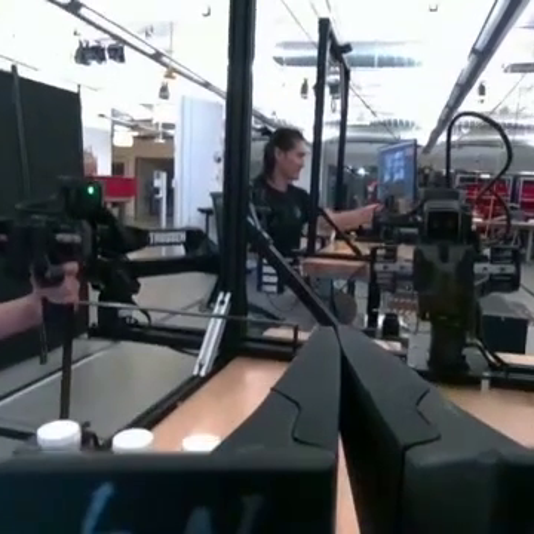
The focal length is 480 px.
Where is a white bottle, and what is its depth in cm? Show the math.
Position in the image: (60, 432)
Edges: (37, 436), (80, 436)
Apparent size = 80 − 37 = 43 px
Real size ≈ 2.8 cm
Distance from the camera = focal length × real size ÷ apparent size = 480 × 2.8 ÷ 43 = 31.3 cm
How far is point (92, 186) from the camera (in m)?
0.81
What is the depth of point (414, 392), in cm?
7.4
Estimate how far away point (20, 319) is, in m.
0.71
